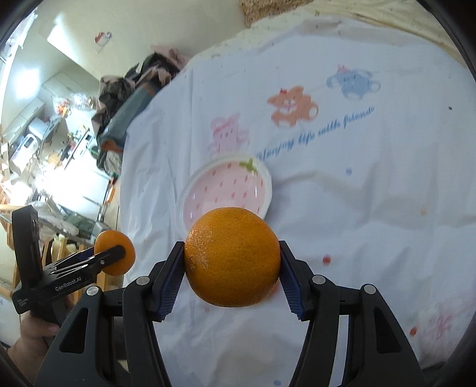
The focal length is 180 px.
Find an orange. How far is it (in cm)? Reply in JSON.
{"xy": [232, 250], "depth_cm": 8.5}
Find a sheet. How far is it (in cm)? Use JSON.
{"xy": [372, 172], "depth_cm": 20.3}
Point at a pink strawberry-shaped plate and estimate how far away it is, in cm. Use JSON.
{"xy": [232, 180], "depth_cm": 36.3}
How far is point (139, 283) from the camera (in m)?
0.069
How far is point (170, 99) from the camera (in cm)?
66.4
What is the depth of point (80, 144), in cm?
199.2
